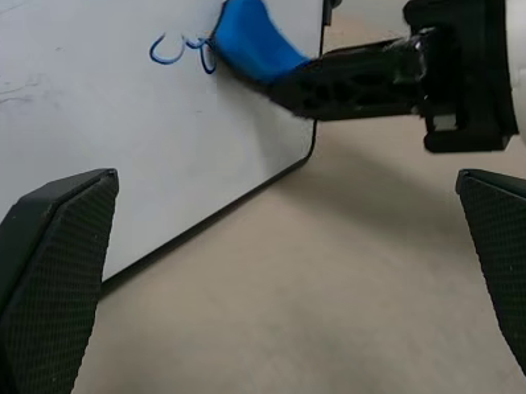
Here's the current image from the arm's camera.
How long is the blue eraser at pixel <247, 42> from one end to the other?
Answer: Roughly 4.0 cm
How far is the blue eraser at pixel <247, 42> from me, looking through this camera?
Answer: Roughly 21.8 cm
